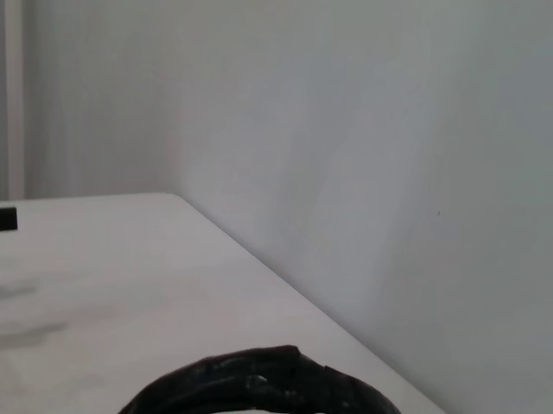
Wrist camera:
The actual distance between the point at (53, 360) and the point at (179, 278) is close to one hundred seventy-five millimetres.
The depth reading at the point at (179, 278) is five hundred seventy-six millimetres.
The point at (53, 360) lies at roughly four hundred twenty-two millimetres from the camera.
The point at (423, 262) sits four hundred seventy-three millimetres from the camera.
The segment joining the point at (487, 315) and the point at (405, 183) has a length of one hundred thirty-two millimetres.
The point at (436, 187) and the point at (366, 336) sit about one hundred seventy-six millimetres from each other.
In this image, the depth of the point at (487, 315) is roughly four hundred thirty millimetres.
